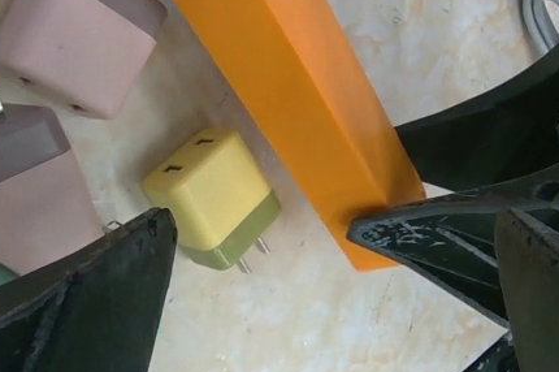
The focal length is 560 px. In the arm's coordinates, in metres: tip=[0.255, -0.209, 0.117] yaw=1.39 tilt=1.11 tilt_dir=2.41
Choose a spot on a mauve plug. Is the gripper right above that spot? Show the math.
Mauve plug: pixel (21, 181)
Spot straight below the gripper: (145, 199)
Error right in the image ≈ -0.057 m
Error up in the image ≈ 0.010 m
Image right, in the arm's axes = (cos(yaw), sin(yaw)) = (cos(1.39), sin(1.39)) = (0.180, 0.984)
Image up, in the arm's axes = (-sin(yaw), cos(yaw)) = (-0.984, 0.180)
Move = error right × image right + error up × image up = -0.057 × (0.180, 0.984) + 0.010 × (-0.984, 0.180) = (-0.020, -0.054) m
Goal = tip + move = (0.255, -0.209) + (-0.020, -0.054) = (0.235, -0.263) m
Distance to move = √((-0.020)² + (-0.054)²) = 0.058 m
Lined up (within 0.02 m)? 0.058 ≥ 0.02, so no
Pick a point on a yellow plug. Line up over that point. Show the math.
Yellow plug: pixel (212, 195)
Spot straight below the gripper: (145, 199)
Error right in the image ≈ 0.017 m
Error up in the image ≈ 0.001 m
Image right, in the arm's axes = (cos(yaw), sin(yaw)) = (cos(1.39), sin(1.39)) = (0.180, 0.984)
Image up, in the arm's axes = (-sin(yaw), cos(yaw)) = (-0.984, 0.180)
Move = error right × image right + error up × image up = 0.017 × (0.180, 0.984) + 0.001 × (-0.984, 0.180) = (0.002, 0.017) m
Goal = tip + move = (0.255, -0.209) + (0.002, 0.017) = (0.257, -0.192) m
Distance to move = √(0.002² + 0.017²) = 0.017 m
Lined up before moving (within 0.02 m)? 0.017 < 0.02, so yes
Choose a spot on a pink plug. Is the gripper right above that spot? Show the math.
Pink plug: pixel (74, 47)
Spot straight below the gripper: (145, 199)
Error right in the image ≈ -0.038 m
Error up in the image ≈ 0.051 m
Image right, in the arm's axes = (cos(yaw), sin(yaw)) = (cos(1.39), sin(1.39)) = (0.180, 0.984)
Image up, in the arm's axes = (-sin(yaw), cos(yaw)) = (-0.984, 0.180)
Move = error right × image right + error up × image up = -0.038 × (0.180, 0.984) + 0.051 × (-0.984, 0.180) = (-0.057, -0.028) m
Goal = tip + move = (0.255, -0.209) + (-0.057, -0.028) = (0.198, -0.237) m
Distance to move = √((-0.057)² + (-0.028)²) = 0.064 m
Lined up (within 0.02 m)? 0.064 ≥ 0.02, so no
